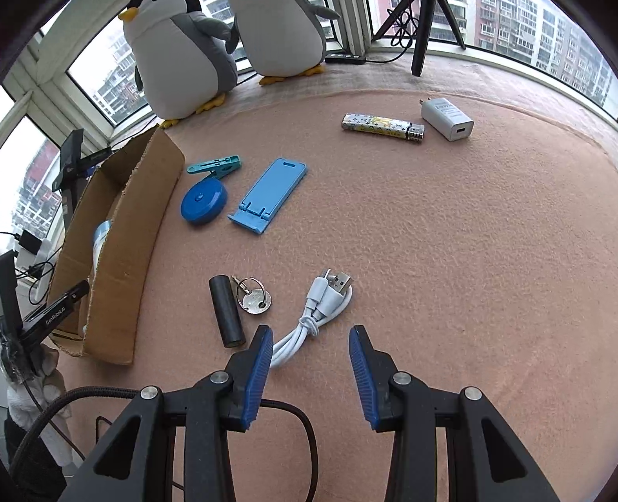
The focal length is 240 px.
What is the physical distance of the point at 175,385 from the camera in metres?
0.155

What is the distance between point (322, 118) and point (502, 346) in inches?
10.74

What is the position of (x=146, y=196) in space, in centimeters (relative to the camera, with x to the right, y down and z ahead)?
(-16.6, -6.0, 20.4)

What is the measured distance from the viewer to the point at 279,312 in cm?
16.3

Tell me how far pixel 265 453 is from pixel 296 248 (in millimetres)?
154

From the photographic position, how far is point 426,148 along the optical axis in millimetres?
195

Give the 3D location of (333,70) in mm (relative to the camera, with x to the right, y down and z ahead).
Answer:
(37, -289, 306)

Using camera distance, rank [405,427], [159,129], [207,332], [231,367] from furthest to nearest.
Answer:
[159,129]
[207,332]
[231,367]
[405,427]

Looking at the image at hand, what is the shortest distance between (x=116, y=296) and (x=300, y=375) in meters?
0.172

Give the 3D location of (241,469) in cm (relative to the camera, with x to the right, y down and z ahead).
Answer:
(-5.0, 15.8, 11.7)

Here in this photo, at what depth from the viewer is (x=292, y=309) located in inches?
6.36

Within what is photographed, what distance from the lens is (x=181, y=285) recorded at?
7.61 inches

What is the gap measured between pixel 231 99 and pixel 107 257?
31.7cm

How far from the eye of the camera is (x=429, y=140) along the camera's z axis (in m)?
0.199

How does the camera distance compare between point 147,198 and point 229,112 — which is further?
point 229,112

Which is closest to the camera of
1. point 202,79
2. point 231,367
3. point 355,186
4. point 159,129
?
point 231,367

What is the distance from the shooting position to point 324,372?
13.9cm

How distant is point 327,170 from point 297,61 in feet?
0.769

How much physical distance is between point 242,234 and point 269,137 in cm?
12.6

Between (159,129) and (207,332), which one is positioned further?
(159,129)

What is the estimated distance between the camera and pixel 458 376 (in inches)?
4.58

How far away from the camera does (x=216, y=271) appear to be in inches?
7.47

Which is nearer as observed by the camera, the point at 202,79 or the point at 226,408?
the point at 226,408
